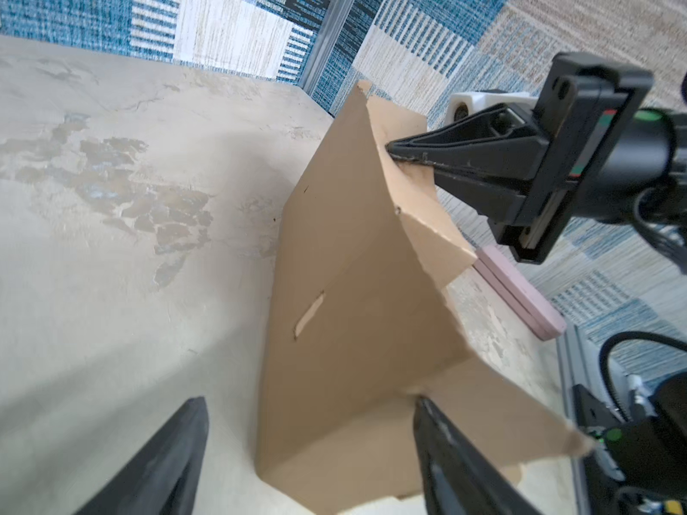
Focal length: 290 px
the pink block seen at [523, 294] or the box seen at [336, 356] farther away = pink block
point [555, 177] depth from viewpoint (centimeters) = 16
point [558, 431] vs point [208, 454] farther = point [208, 454]
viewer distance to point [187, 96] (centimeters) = 38
